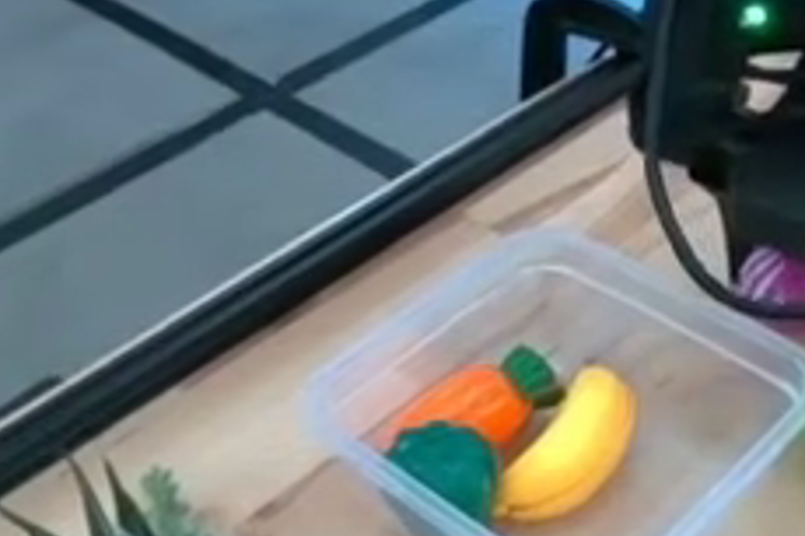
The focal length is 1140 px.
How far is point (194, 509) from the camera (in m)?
0.52
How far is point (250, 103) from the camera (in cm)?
234.7
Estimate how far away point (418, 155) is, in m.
2.20
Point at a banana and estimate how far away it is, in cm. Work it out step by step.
Location: (554, 478)
Opposite edges: (523, 521), (625, 383)
Apparent size = √((625 − 523)² + (521 − 383)²) = 172 px
Actual size ≈ 8.0 cm
Depth = focal length × actual size / apparent size = 1140 × 8.0 / 172 = 53.0 cm
